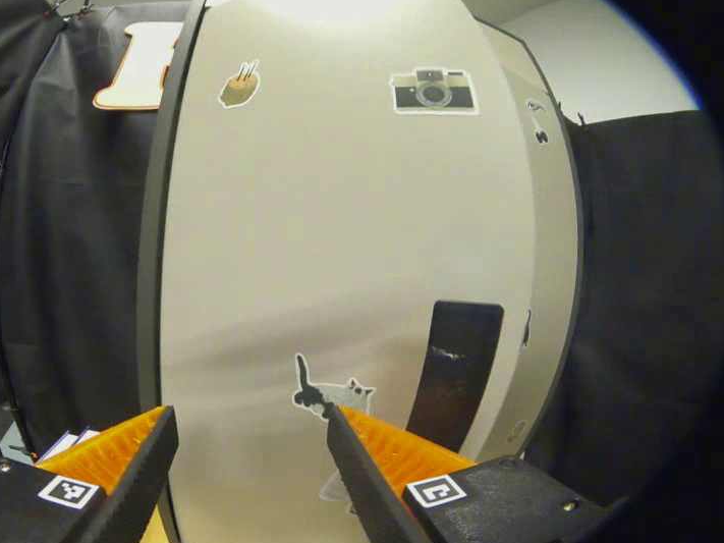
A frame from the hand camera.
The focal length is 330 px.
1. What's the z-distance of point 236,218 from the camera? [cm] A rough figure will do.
I'd say 20 centimeters.
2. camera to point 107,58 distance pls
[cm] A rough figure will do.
Roughly 40 centimeters from the viewpoint.
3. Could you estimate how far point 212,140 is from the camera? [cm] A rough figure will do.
Approximately 20 centimeters.
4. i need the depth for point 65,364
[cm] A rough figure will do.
Estimated at 43 centimeters.
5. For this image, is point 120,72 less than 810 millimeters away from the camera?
Yes.
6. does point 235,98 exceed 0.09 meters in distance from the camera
Yes.
